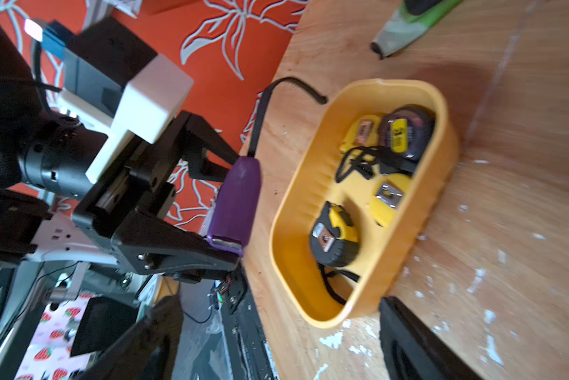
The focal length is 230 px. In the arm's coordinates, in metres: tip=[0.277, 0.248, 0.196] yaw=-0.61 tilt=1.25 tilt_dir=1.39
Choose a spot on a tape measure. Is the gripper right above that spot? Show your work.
Tape measure: pixel (334, 239)
Going straight down, the gripper lands at: (464, 327)
Offset right in the image ~ -0.095 m
Offset up in the image ~ 0.086 m
Image right, in the arm's axes = (cos(yaw), sin(yaw)) = (cos(-0.61), sin(-0.61)) = (0.820, -0.573)
Image up, in the arm's axes = (-sin(yaw), cos(yaw)) = (0.573, 0.820)
Move = offset right * image right + offset up * image up = -0.095 * (0.820, -0.573) + 0.086 * (0.573, 0.820) = (-0.029, 0.125) m
Goal = tip + move = (0.277, 0.248) + (-0.029, 0.125) = (0.248, 0.373) m
Distance to move = sqrt((-0.029)**2 + 0.125**2) = 0.128 m
Lined up (within 0.02 m)? 0.128 >= 0.02, so no
